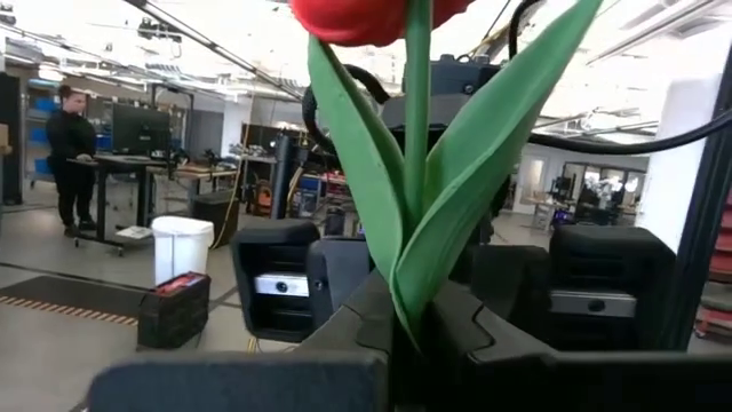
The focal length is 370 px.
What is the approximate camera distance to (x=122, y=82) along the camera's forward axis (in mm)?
4636

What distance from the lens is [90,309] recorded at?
255.3cm

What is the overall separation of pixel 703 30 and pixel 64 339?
5589mm

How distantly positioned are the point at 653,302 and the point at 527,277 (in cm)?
5.4

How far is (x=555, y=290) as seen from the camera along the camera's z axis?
0.504 feet

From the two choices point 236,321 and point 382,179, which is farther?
point 236,321

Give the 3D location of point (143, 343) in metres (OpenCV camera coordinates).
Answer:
(-1.298, 0.772, 2.109)

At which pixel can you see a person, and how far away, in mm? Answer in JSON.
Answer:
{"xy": [72, 150], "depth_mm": 3581}

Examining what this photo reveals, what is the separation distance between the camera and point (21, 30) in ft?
13.999

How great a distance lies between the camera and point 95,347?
2177mm

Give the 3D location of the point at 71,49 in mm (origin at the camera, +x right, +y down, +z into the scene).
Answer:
(-3601, -1930, 4429)

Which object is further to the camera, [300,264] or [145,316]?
[145,316]

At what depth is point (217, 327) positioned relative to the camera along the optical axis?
258.2 cm

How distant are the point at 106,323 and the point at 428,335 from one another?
3022 millimetres

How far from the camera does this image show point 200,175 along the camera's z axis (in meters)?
4.538

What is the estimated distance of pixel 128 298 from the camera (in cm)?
277.8

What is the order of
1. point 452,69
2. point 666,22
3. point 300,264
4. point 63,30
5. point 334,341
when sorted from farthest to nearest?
point 63,30 > point 666,22 > point 452,69 > point 300,264 > point 334,341

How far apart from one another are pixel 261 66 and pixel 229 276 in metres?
2.889
